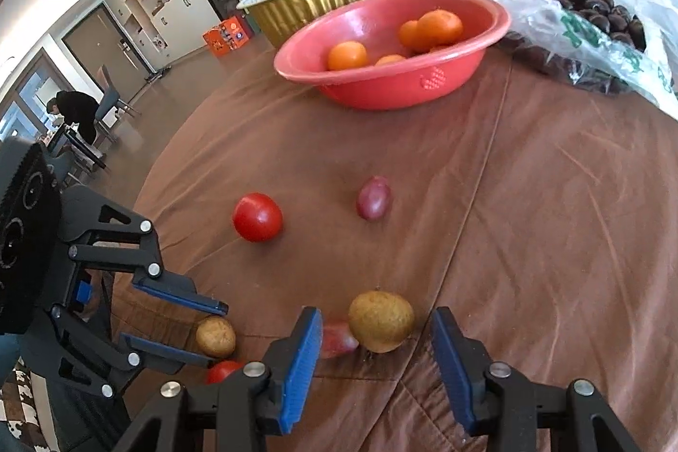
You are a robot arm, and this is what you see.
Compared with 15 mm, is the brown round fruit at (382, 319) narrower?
No
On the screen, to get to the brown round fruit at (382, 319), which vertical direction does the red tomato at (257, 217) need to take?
down
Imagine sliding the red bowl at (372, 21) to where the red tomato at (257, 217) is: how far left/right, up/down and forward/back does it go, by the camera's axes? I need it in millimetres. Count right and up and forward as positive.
[-66, -216, -86]
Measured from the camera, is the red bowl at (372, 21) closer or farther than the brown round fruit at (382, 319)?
farther
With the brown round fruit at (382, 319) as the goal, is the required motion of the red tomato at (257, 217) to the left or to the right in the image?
right
